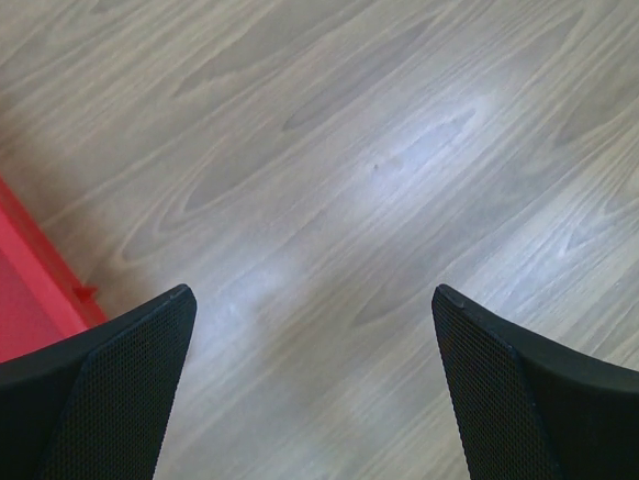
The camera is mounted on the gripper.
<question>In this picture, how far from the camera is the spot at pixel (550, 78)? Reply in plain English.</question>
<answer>The estimated depth of the spot at pixel (550, 78) from the camera is 34.5 cm.</answer>
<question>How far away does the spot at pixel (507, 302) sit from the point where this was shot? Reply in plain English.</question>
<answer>The distance between the lens and the spot at pixel (507, 302) is 32.1 cm.</answer>
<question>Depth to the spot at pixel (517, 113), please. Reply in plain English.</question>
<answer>The range from the camera to the spot at pixel (517, 113) is 34.0 cm.</answer>
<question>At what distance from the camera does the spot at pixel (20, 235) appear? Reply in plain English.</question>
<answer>The spot at pixel (20, 235) lies at roughly 24.0 cm from the camera.</answer>
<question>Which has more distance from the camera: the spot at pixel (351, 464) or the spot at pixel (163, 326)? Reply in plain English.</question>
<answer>Looking at the spot at pixel (163, 326) and the spot at pixel (351, 464), the one further back is the spot at pixel (351, 464).</answer>
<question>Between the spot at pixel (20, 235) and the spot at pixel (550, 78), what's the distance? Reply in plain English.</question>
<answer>The distance from the spot at pixel (20, 235) to the spot at pixel (550, 78) is 39.3 cm.</answer>
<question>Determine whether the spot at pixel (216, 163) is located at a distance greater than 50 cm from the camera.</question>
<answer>no</answer>
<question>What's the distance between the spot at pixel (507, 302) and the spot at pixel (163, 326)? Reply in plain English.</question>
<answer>Measured point to point, the spot at pixel (507, 302) and the spot at pixel (163, 326) are 27.4 cm apart.</answer>
